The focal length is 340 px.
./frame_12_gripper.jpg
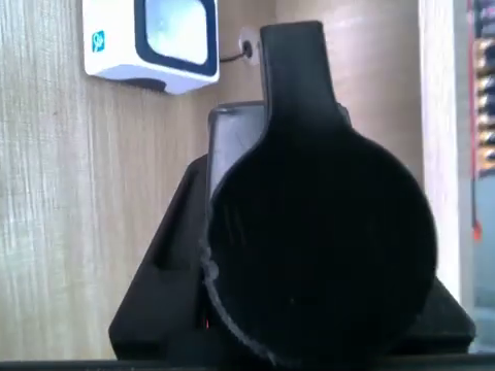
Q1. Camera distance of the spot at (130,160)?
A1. 33.1 centimetres.

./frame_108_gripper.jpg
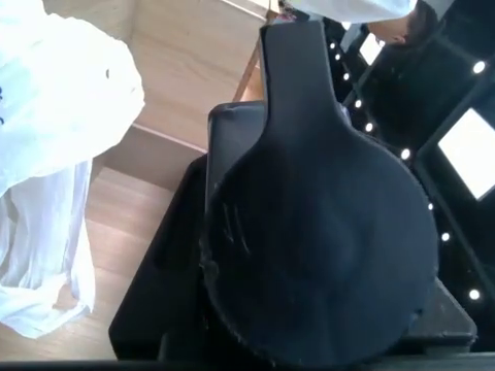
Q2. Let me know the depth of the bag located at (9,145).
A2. That's 25.5 centimetres.

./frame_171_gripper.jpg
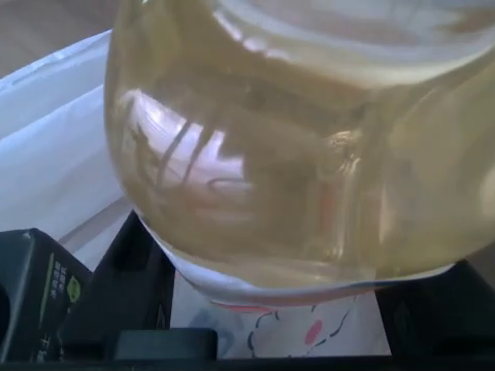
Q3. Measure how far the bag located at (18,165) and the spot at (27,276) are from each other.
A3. About 10.2 centimetres, straight-line.

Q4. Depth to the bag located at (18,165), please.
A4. Around 16.9 centimetres.

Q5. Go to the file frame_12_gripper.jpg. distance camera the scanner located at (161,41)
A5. It's about 28.8 centimetres away.

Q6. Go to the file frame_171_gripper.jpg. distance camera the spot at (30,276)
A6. It's roughly 9.3 centimetres from the lens.

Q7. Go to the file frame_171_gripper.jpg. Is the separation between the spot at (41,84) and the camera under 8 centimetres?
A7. no

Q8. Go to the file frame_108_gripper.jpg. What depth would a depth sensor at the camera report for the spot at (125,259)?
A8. The spot at (125,259) sits about 65.4 centimetres away.

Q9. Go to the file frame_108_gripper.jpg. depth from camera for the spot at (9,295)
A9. About 35.5 centimetres.

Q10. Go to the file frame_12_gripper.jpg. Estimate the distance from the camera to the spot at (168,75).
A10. It's 30.9 centimetres away.

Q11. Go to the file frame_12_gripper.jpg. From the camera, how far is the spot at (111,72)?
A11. The spot at (111,72) sits about 29.3 centimetres away.

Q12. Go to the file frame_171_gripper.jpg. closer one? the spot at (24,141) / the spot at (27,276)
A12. Should be the spot at (27,276).

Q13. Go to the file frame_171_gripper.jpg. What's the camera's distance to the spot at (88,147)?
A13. Somewhere near 18.5 centimetres.

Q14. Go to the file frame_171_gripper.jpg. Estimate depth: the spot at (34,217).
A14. Looks like 18.2 centimetres.

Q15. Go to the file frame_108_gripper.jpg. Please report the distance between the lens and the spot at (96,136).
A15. Somewhere near 30.4 centimetres.

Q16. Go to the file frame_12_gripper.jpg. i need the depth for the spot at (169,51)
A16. 29.6 centimetres.

